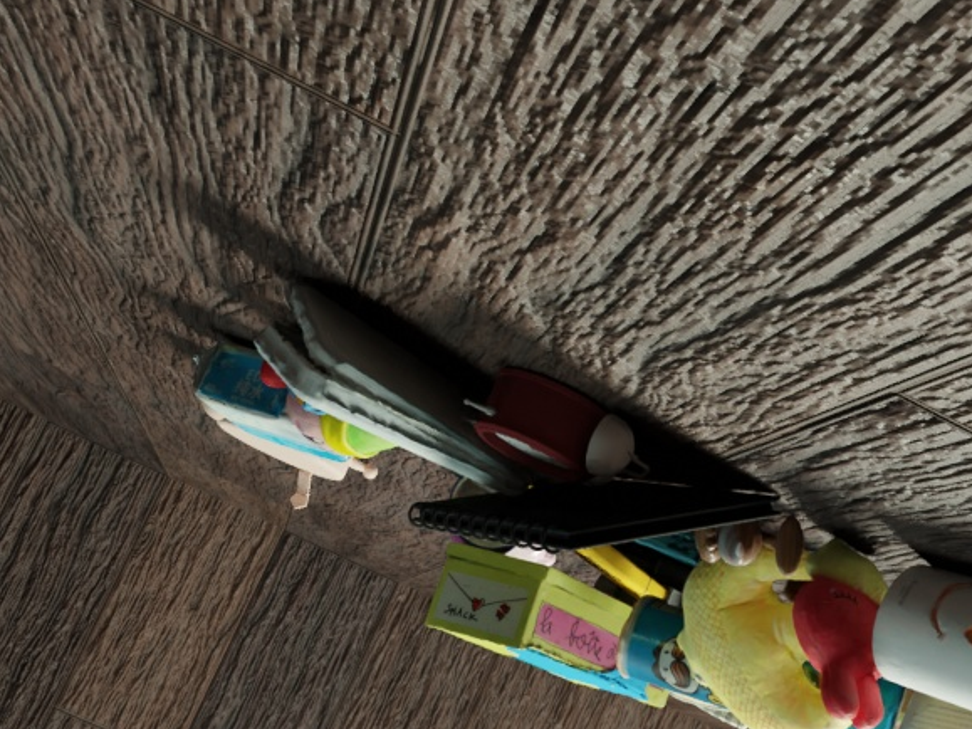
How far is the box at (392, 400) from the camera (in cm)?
103.1
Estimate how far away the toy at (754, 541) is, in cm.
107.9
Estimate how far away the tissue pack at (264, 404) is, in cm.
129.2
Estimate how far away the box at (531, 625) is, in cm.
135.1
